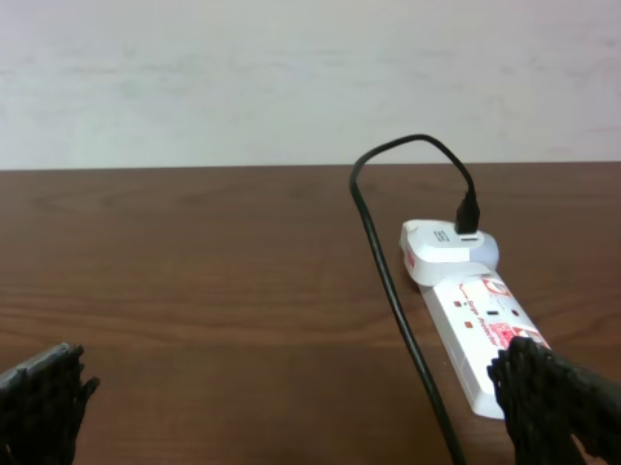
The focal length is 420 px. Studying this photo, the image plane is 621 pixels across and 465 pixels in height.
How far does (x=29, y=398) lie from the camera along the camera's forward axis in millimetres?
74

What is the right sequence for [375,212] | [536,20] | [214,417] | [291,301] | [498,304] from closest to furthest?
1. [214,417]
2. [498,304]
3. [291,301]
4. [375,212]
5. [536,20]

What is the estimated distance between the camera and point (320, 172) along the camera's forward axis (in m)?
0.589

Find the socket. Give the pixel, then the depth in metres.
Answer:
(472,317), 0.314 metres

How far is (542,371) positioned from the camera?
0.081m

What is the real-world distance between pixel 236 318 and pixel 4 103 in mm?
470

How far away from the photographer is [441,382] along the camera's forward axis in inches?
11.50

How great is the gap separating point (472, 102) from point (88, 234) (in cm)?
51.7

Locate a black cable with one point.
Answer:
[388, 284]

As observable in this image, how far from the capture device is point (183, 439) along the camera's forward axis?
25.4 centimetres

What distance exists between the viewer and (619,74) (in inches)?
22.43

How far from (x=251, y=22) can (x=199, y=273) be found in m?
0.320

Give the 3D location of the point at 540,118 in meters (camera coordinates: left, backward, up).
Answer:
(-0.314, -0.596, 0.157)

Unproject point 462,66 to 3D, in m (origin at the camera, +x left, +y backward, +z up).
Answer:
(-0.196, -0.555, 0.215)

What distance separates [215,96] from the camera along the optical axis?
1.807ft

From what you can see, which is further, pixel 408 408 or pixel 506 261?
pixel 506 261

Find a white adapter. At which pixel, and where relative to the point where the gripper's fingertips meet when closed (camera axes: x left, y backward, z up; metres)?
(446,246), offset (-0.114, -0.245, 0.024)

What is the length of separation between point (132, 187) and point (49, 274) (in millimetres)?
191

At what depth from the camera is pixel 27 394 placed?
7.4 cm

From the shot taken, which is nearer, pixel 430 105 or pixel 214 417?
pixel 214 417
